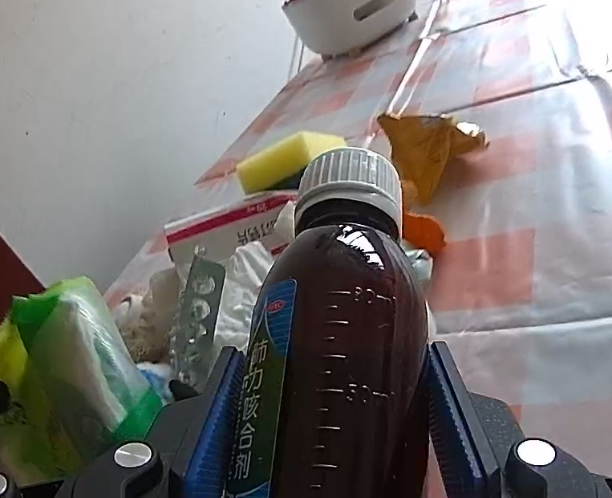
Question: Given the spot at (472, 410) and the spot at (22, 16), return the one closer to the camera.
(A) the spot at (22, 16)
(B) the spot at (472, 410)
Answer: B

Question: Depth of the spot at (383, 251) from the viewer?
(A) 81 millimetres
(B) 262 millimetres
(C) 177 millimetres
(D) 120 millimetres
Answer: D

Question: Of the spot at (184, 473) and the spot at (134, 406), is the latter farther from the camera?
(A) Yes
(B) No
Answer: A

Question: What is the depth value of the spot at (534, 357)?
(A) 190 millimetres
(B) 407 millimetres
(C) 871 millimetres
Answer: A

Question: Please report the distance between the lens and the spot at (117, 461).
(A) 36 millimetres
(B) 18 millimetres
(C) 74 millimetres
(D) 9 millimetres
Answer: C

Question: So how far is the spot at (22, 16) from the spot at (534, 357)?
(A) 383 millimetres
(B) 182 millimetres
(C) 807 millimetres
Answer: C

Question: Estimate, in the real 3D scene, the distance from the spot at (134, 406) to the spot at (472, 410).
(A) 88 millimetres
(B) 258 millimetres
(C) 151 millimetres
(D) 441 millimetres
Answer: C

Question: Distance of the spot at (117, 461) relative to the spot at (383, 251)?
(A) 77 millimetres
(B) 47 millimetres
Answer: A

